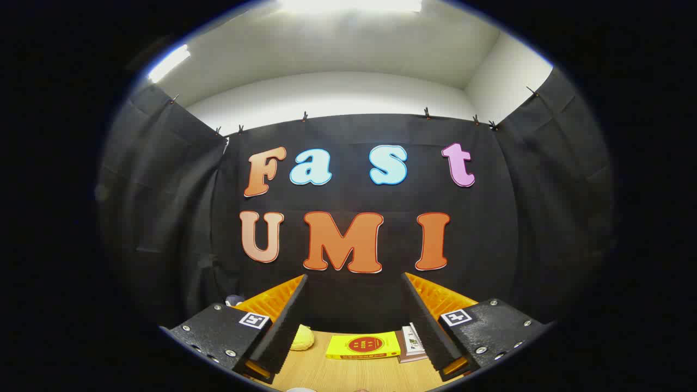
Query: Depth reading at the white wall near 326,92?
Result: 138.1 cm
Query: The spot at 252,230 — depth?
Result: 83.1 cm
Query: How far off is the spot at 244,245 from whoever took this picture?
Result: 81.4 cm
Query: Tell me how far it is between the spot at 244,245 and the white wall near 326,92.
Result: 160.4 cm
Query: In this picture, how far from the camera is the dark cloth wall near 354,299?
Result: 68.8 cm
Query: Estimate the distance between the camera and the spot at 404,159.
Result: 85.1 cm
Query: Tell me the distance between the camera and the spot at 322,237.
Result: 78.0 cm
Query: How far is the spot at 437,183 from me, looking through this camera?
Result: 80.6 cm
